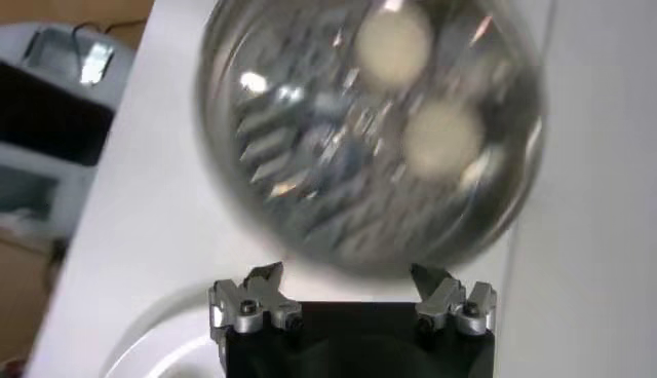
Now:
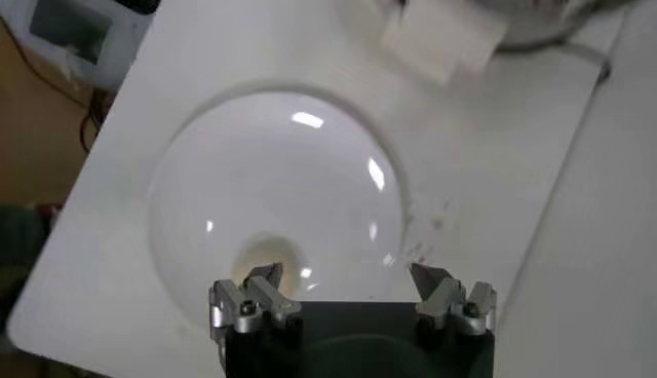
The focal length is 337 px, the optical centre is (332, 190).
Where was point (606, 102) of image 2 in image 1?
[529, 221]
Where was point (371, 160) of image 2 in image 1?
hidden
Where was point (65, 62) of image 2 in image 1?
[16, 225]
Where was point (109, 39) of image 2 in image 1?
[59, 195]
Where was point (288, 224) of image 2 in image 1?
out of view
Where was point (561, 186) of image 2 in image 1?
[506, 312]
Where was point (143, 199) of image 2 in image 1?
out of view
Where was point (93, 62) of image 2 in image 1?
[45, 220]
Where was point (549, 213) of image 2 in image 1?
[501, 341]
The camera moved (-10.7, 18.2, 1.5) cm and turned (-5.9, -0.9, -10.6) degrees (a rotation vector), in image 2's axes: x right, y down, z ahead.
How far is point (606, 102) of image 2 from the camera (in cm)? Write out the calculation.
Match in image 1: (529, 221)
Lens distortion: small
Without the rotation = (529, 221) rotated by (5.9, 0.9, 10.6) degrees = (528, 223)
Disparity in y = 223 - 102 = 121 px
Pixels from centre = 223 - 190 = 33 px
Depth = (focal length * move down - pixels from centre * move ahead) / disparity = (337 * 18.2 - 33 * 1.5) / 121 = (6133.4 - 49.5) / 121 = 6083.9 / 121 = 50.3 cm
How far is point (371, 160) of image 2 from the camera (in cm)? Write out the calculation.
Match in image 1: hidden, so can't triangulate
Depth ~ 43.5 cm
